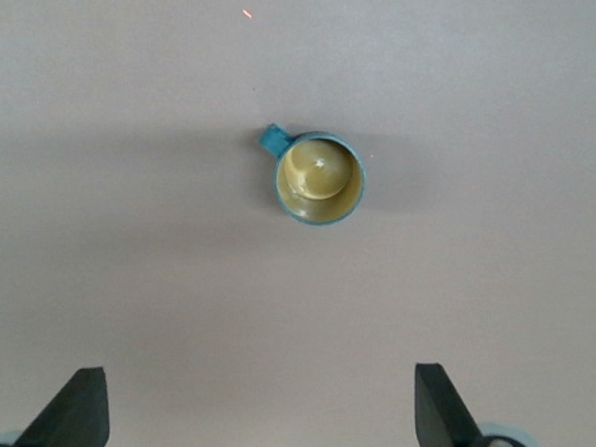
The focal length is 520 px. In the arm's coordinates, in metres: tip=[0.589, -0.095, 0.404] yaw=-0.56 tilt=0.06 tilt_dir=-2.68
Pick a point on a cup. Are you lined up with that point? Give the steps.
Cup: at (317, 169)
Where the gripper would land: (294, 178)
Error right in the image: about 0.025 m
Error up in the image: about 0.009 m
Image right, in the arm's axes = (cos(yaw), sin(yaw)) = (cos(-0.56), sin(-0.56)) = (0.847, -0.531)
Image up, in the arm's axes = (-sin(yaw), cos(yaw)) = (0.531, 0.847)
Move = error right * image right + error up * image up = 0.025 * (0.847, -0.531) + 0.009 * (0.531, 0.847) = (0.026, -0.006) m
New position = tip + move = (0.589, -0.095) + (0.026, -0.006) = (0.615, -0.101) m
Length of the move = sqrt(0.026^2 + (-0.006)^2) = 0.027 m
Lined up (within 0.02 m)? 0.027 >= 0.02, so no
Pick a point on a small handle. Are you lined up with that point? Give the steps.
Small handle: at (275, 141)
Where the gripper would land: (294, 178)
Error right in the image: about -0.018 m
Error up in the image: about 0.040 m
Image right, in the arm's axes = (cos(yaw), sin(yaw)) = (cos(-0.56), sin(-0.56)) = (0.847, -0.531)
Image up, in the arm's axes = (-sin(yaw), cos(yaw)) = (0.531, 0.847)
Move = error right * image right + error up * image up = -0.018 * (0.847, -0.531) + 0.040 * (0.531, 0.847) = (0.006, 0.043) m
New position = tip + move = (0.589, -0.095) + (0.006, 0.043) = (0.595, -0.052) m
Length of the move = sqrt(0.006^2 + 0.043^2) = 0.043 m
Lined up (within 0.02 m)? 0.043 >= 0.02, so no
